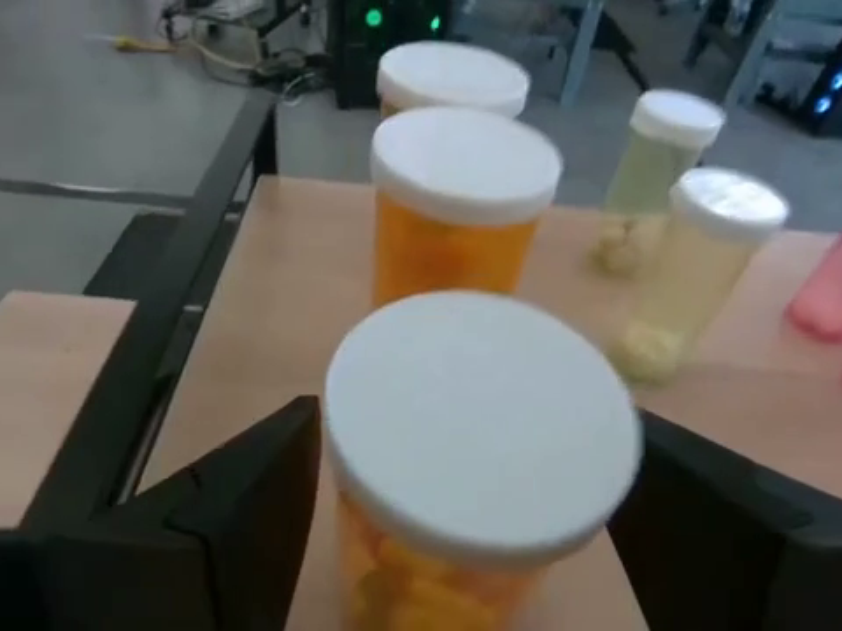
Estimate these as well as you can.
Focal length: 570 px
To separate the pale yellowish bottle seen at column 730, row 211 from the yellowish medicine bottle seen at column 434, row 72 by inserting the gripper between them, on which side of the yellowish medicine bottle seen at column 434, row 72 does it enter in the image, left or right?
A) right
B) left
A

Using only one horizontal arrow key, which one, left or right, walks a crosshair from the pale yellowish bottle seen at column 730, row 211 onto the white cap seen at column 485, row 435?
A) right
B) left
B

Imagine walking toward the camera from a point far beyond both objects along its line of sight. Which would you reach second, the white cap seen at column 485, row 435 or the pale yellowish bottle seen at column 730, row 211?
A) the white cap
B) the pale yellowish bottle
A

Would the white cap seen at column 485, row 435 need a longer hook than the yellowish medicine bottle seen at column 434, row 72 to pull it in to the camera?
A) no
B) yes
A

